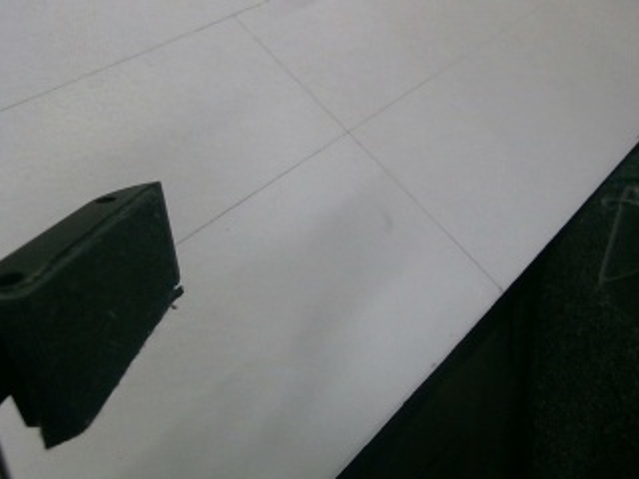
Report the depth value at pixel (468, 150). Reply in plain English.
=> The estimated depth of pixel (468, 150) from the camera is 22.3 cm.
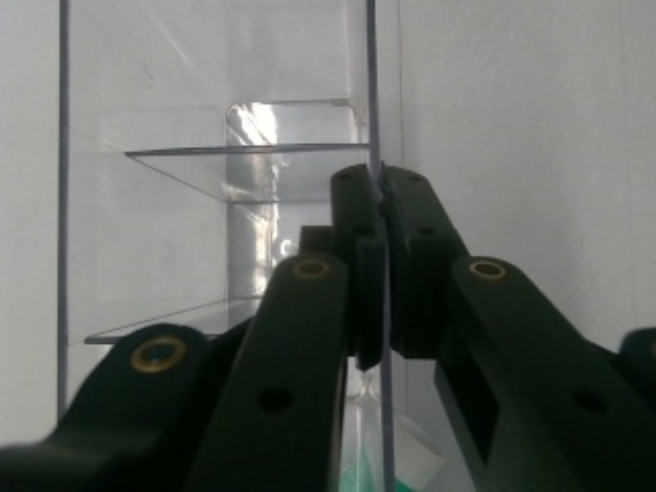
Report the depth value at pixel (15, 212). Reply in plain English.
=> The estimated depth of pixel (15, 212) from the camera is 19.4 cm.
